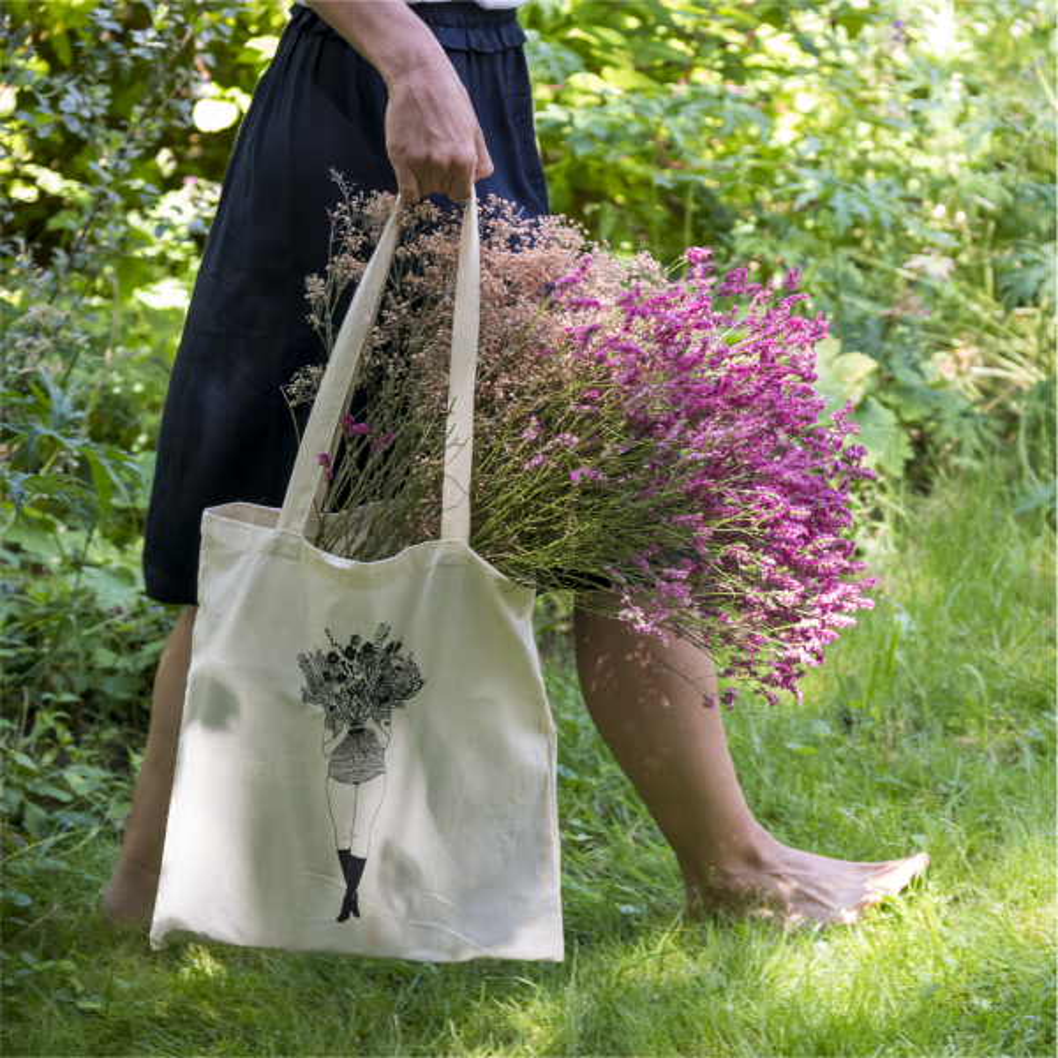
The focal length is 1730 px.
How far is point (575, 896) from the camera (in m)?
2.051
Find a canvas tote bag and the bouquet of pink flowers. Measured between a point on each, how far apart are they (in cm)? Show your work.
Canvas tote bag: pixel (362, 722), depth ≈ 156.4 cm
Bouquet of pink flowers: pixel (605, 438), depth ≈ 161.4 cm
Difference in the image plane ≈ 34.2 cm
Depth difference = 161.4 − 156.4 = 5.0 cm
Total distance = √(difference in the image plane² + depth difference²) = √(34.2² + 5.0²) = 34.6 cm
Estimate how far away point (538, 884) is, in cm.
159.2
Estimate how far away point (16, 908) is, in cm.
205.2
